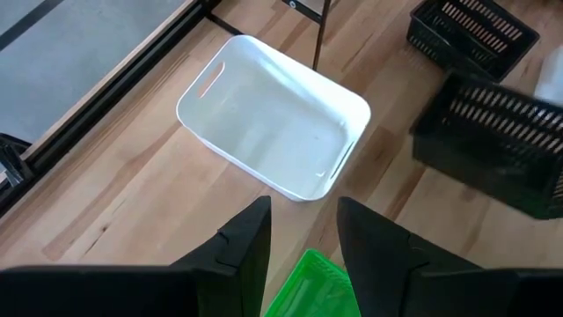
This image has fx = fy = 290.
Operator: How long is a straight line from the fingertips to the green basket at 315,294?
Robot: 11.0 in.
Operator: what depth is the white solid-walled rectangular plastic basket at 280,120 at
Robot: 16.1 in.
Operator: Tell me the sideways offset of the white solid-walled rectangular plastic basket at 280,120 relative to the end effector.
Robot: Left by 0.6 in.
